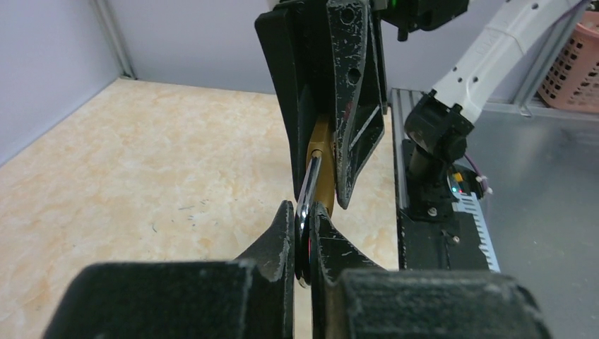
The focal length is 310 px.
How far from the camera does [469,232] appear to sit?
1.486 ft

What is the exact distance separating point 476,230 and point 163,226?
471mm

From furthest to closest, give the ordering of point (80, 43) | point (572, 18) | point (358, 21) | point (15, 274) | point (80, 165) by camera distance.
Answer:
point (80, 43), point (572, 18), point (80, 165), point (15, 274), point (358, 21)

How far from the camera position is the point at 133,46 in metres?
0.805

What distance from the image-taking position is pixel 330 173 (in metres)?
0.185

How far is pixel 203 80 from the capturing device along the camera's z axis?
0.837 m

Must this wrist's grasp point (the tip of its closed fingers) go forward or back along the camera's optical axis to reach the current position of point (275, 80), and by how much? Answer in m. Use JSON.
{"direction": "forward", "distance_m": 0.048}

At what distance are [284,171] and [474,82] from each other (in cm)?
32.4

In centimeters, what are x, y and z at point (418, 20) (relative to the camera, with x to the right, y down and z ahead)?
(10.0, -13.1, 26.6)

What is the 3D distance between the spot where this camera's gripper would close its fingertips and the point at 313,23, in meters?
0.113

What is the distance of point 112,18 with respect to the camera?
75.4cm

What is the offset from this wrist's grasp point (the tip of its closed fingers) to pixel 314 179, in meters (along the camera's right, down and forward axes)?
(0.005, -0.014, 0.012)

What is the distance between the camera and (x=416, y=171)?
1.682 feet

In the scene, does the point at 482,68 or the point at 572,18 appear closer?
the point at 482,68

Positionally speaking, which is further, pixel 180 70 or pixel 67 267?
pixel 180 70

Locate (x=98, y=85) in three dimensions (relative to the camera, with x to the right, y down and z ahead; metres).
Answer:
(-0.521, -0.213, 0.764)

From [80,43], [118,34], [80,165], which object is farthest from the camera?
[118,34]

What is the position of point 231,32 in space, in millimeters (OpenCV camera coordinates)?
(-175, -330, 729)

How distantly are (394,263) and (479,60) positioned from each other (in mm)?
297

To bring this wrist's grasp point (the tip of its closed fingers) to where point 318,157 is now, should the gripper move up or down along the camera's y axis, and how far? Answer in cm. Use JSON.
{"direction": "up", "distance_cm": 2.6}

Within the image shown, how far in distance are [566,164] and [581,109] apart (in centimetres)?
22.4

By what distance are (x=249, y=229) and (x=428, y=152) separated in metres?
0.291

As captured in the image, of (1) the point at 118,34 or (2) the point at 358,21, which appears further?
(1) the point at 118,34

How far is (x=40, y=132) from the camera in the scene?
24.70 inches

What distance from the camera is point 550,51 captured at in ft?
2.117

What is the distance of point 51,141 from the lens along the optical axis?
1.968 feet

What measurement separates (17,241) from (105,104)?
376mm
